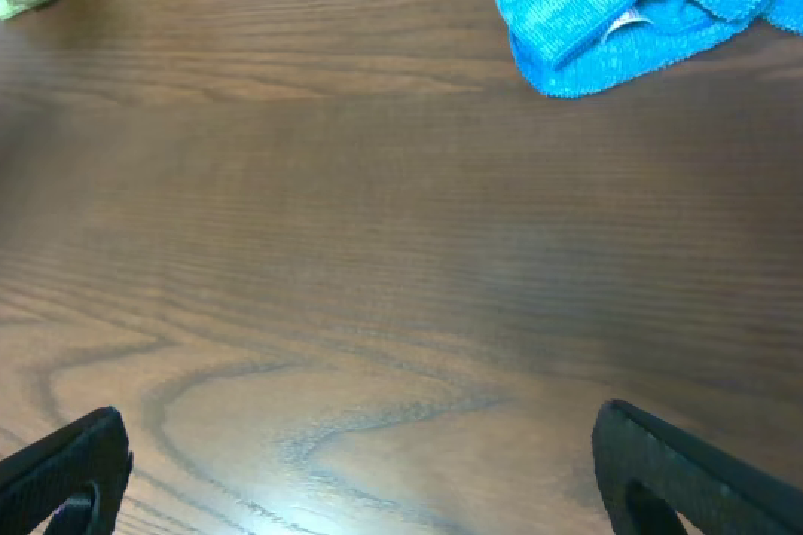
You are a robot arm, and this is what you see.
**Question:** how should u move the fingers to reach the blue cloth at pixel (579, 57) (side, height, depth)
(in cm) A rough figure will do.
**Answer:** 12 to the right, then 7 up, then 21 forward

